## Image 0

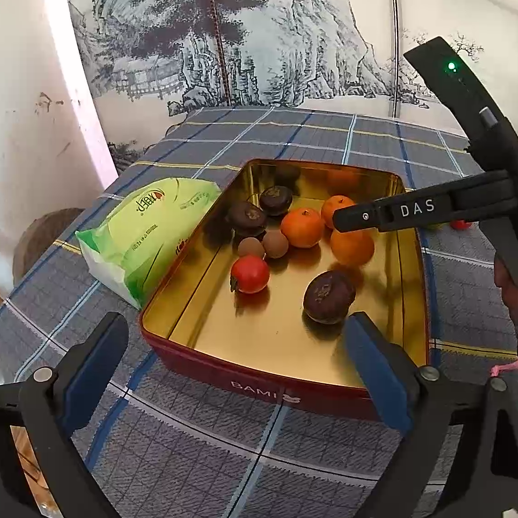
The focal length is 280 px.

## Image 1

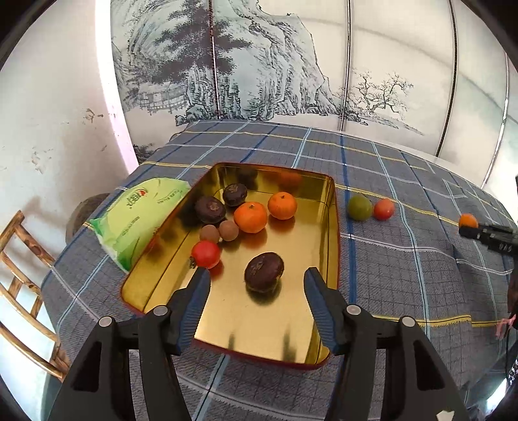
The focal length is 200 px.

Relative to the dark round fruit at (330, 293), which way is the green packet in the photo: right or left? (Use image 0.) left
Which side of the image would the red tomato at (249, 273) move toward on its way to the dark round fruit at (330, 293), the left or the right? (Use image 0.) right
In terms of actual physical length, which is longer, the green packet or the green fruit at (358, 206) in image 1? the green packet
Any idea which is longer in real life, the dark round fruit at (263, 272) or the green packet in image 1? the green packet
